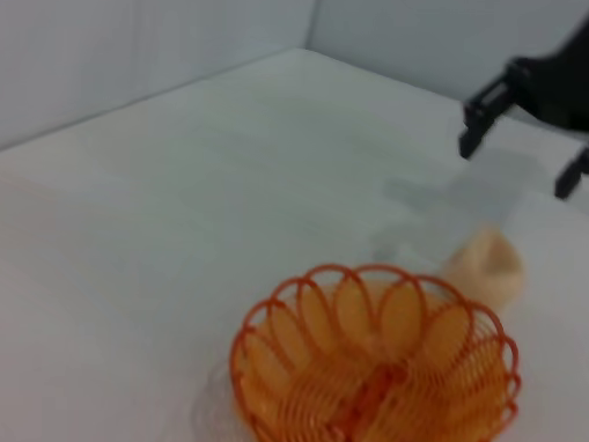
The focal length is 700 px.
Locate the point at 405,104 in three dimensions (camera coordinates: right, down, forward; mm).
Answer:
(127, -133, 816)

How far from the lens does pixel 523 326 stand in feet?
1.50

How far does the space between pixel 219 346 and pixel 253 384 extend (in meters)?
0.07

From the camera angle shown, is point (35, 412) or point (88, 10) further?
point (88, 10)

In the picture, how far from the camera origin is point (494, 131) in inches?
31.36

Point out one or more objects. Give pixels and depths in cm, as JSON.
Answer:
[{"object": "basket", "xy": [376, 398], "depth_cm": 34.7}]

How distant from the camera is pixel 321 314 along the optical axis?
14.59 inches

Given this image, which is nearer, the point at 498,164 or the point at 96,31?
the point at 96,31

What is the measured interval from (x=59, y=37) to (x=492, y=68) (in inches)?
20.88

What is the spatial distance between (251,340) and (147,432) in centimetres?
6.2

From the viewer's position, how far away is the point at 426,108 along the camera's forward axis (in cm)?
81.8

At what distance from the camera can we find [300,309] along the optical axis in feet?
1.19

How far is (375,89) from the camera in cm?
84.0

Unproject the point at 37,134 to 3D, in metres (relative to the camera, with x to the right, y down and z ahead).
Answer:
(-0.201, -0.067, 0.549)

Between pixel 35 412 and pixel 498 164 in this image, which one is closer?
pixel 35 412

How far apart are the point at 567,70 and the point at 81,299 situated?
33.2 cm

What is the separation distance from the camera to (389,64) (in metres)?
0.91

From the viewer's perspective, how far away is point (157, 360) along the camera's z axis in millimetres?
356
